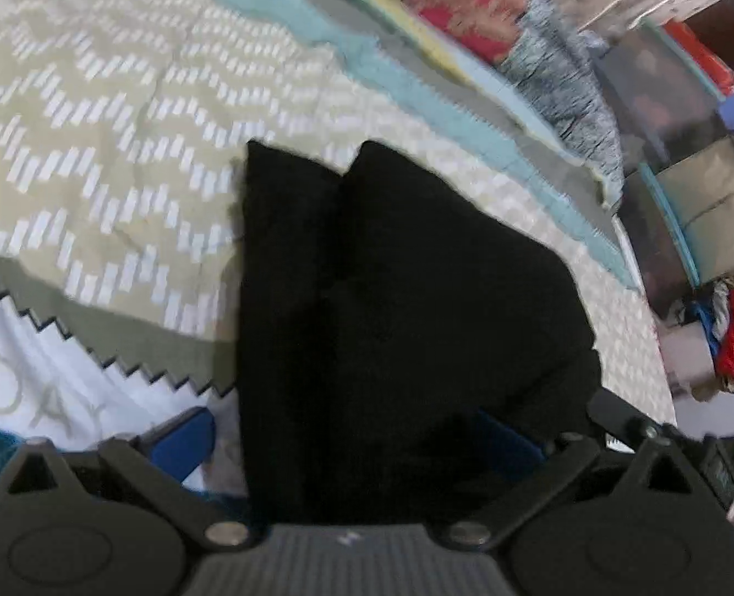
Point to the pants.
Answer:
(394, 312)

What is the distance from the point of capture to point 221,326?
0.15m

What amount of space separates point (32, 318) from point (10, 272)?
0.02 metres

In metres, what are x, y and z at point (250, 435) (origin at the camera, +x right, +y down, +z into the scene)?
(-0.038, 0.045, 0.124)

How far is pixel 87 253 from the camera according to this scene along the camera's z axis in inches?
4.72

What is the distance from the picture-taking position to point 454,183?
342 mm

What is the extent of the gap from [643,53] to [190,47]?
1461 mm

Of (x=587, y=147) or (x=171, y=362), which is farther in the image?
(x=587, y=147)

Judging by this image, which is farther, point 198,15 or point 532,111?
point 532,111

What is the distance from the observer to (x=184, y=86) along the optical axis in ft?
0.59

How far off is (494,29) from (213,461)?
0.71 metres

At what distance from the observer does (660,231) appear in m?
0.81

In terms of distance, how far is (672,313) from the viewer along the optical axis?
81.7 centimetres

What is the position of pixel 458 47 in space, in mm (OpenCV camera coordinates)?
(145, -392, 540)

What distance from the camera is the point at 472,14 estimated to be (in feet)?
1.70

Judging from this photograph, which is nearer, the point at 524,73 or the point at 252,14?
the point at 252,14

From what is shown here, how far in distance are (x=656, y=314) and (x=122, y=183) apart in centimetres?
109.7

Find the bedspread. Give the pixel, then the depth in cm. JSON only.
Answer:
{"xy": [80, 120], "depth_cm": 12.7}

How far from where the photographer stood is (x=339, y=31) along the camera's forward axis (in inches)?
13.10
